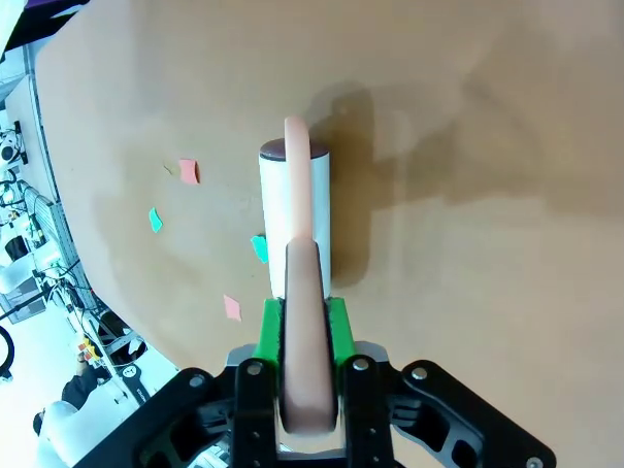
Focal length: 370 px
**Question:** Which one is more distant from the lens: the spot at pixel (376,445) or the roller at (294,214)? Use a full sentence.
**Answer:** Of the two, the spot at pixel (376,445) and the roller at (294,214), the farther is the roller at (294,214).

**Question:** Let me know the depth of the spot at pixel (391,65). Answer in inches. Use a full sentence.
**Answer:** The spot at pixel (391,65) lies at roughly 7.2 in from the camera.

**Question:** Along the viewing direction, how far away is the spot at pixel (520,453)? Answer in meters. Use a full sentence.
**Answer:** From where the picture was taken, the spot at pixel (520,453) is about 0.075 m away.

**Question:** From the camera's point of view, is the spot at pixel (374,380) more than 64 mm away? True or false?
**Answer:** true

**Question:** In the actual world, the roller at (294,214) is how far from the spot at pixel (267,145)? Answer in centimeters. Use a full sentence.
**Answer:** Between the roller at (294,214) and the spot at pixel (267,145), the distance is 4.8 cm.

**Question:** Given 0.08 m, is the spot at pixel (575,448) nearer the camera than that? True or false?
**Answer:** false

